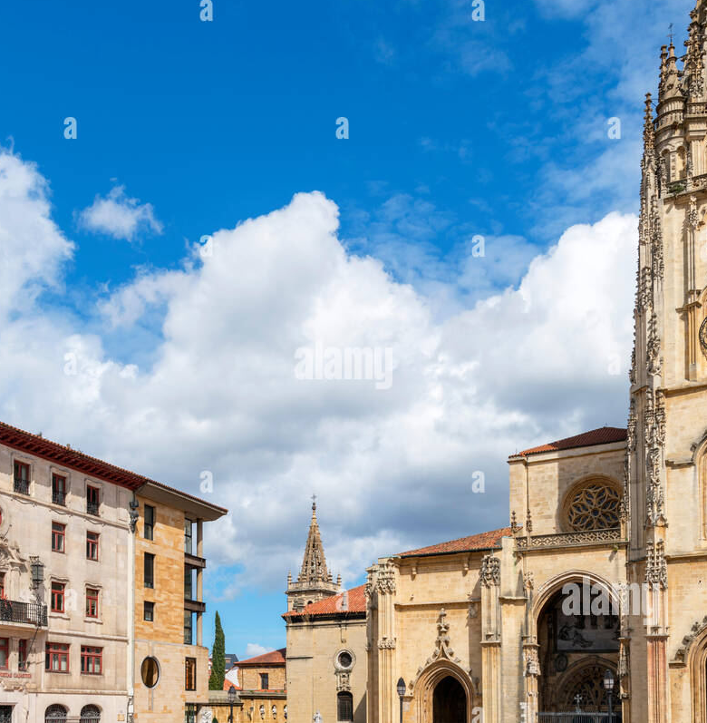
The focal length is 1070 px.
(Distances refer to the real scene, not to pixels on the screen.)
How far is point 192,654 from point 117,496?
400 inches

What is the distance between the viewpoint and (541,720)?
4996 cm

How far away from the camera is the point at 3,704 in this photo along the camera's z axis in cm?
3804

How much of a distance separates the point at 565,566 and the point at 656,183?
19.2 m

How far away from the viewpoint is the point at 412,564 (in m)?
55.3

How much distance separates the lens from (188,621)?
52848 millimetres

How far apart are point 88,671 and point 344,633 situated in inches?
900

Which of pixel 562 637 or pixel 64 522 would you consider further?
pixel 562 637

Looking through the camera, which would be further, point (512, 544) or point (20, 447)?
point (512, 544)

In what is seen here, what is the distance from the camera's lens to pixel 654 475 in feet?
158

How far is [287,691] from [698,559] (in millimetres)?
27923

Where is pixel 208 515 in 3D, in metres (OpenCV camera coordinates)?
(-7.50, 8.01, 55.01)

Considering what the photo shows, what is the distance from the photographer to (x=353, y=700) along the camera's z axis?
6253 centimetres

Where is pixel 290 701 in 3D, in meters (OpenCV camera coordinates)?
(-3.84, 20.71, 64.13)

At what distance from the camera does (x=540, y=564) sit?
5102 cm

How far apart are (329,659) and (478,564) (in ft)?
49.1

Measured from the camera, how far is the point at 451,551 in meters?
54.1

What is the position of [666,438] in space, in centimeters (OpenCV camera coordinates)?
(1437, 356, 4900)

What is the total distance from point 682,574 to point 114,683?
25.2 meters

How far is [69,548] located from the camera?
43.6 meters

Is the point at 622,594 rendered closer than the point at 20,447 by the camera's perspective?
No
